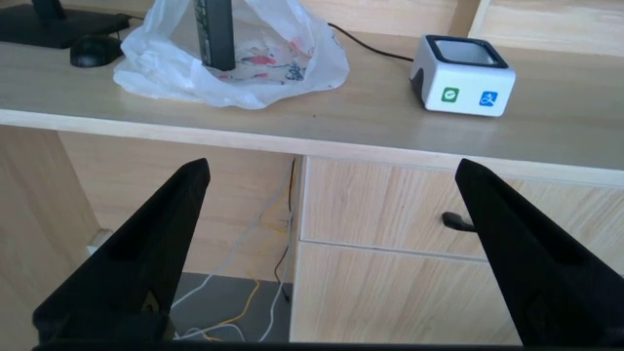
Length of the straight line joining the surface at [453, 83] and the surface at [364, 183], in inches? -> Looks like 6.4 in.
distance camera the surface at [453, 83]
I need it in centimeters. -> Estimated at 36.6 cm.
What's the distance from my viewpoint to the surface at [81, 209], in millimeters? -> About 1045 mm from the camera.
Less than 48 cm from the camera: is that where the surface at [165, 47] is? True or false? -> true
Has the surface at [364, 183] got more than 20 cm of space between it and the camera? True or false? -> true
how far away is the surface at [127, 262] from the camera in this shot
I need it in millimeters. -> About 77 mm.
